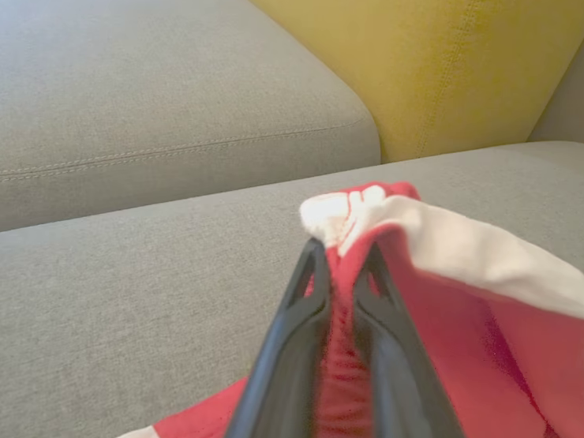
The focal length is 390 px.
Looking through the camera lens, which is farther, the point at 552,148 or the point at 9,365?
the point at 552,148

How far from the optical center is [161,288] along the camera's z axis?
10.39 inches

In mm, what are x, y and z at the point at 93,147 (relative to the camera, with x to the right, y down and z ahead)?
(-212, -77, 439)

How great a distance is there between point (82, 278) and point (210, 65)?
392 mm

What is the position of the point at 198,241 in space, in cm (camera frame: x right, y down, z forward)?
(-6.9, 1.7, 30.2)

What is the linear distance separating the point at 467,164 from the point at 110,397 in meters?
0.413

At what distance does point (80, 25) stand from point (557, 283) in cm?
72.9

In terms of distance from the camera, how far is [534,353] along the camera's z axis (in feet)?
0.427

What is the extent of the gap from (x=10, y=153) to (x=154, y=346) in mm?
312

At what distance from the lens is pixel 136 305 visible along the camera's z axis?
252 millimetres

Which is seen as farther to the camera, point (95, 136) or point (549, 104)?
point (549, 104)

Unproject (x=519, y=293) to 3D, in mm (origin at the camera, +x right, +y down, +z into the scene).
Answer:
(68, 22, 107)

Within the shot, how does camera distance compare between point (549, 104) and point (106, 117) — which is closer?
point (106, 117)

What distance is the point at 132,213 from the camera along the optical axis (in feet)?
1.094

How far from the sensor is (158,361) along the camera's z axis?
22.4cm

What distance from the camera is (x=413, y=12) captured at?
52.0 cm

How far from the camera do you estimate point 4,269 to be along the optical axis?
0.905ft

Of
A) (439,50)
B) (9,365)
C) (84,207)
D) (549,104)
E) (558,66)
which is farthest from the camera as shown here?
(549,104)

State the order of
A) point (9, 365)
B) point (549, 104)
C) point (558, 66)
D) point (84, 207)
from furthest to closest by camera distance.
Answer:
point (549, 104), point (558, 66), point (84, 207), point (9, 365)

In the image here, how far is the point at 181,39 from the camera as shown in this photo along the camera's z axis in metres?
0.619

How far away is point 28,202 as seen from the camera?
418 mm

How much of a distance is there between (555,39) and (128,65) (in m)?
0.619

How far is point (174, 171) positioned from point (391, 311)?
1.411ft
